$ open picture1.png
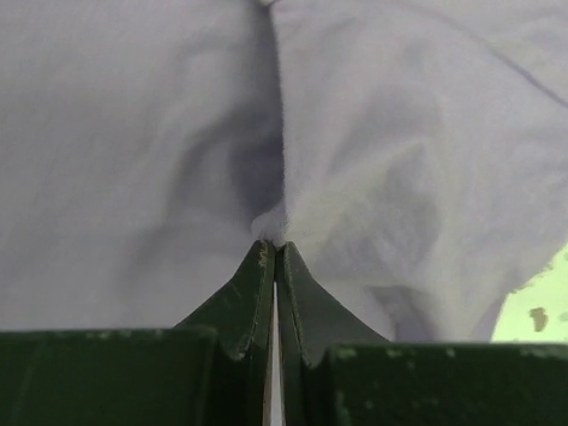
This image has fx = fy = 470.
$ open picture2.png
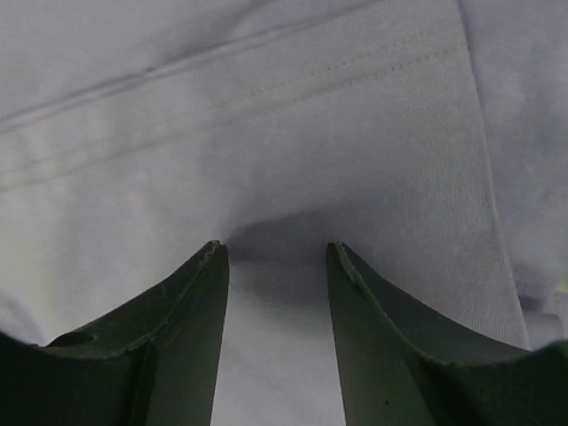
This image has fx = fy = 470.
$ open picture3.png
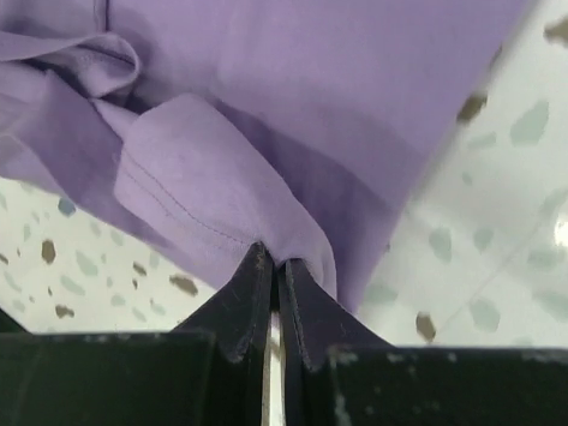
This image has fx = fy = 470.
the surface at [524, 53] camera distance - 15.7 cm
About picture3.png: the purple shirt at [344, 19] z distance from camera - 17.1 cm
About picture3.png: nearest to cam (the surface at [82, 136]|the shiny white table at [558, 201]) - the shiny white table at [558, 201]
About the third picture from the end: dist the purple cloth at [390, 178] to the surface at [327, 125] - 3.7 cm
